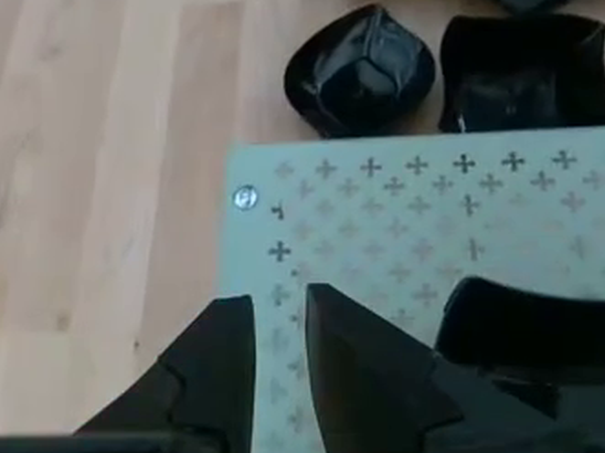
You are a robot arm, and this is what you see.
is the glossy black wavy-edged mini plate at column 360, row 70 left of the jaws
Return JSON.
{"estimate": false}
Would the gripper still be short of the glossy black wavy-edged mini plate at column 360, row 70 after advancing 0.1 m in the direction it points? Return JSON.
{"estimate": true}
